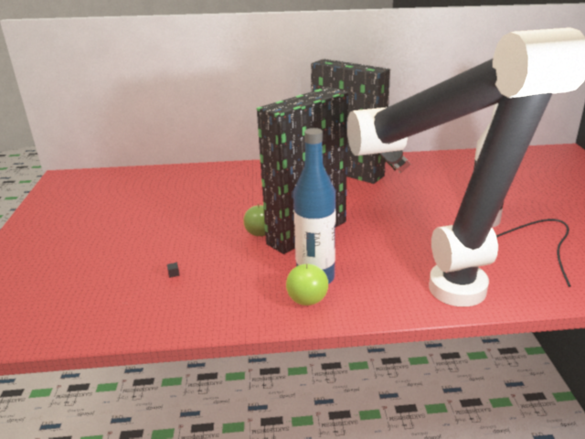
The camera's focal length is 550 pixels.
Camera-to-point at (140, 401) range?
I'd say 179.7 cm.
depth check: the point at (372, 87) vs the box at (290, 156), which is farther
The point at (372, 87) is farther.
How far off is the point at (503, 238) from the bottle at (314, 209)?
Estimated: 47.5 cm.
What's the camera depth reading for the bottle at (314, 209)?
Somewhere near 96.5 cm.
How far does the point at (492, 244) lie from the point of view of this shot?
I'd estimate 93.9 cm.
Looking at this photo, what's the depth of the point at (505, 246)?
The camera is 114.7 cm from the point at (505, 246).
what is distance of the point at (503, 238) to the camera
Estimated at 117.6 cm.
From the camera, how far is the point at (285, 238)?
The camera is 113.6 cm from the point at (285, 238).
